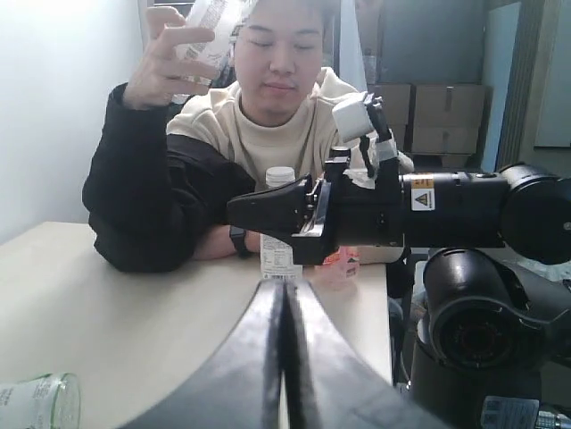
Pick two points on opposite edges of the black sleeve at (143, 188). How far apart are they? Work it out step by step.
Physical size ≈ 23.7 cm
Edge pixels: (97, 248), (185, 136)
Apparent size = √((185 − 97)² + (248 − 136)²) = 142 px
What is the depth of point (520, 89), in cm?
253.0
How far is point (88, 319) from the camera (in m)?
0.586
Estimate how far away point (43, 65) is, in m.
0.904
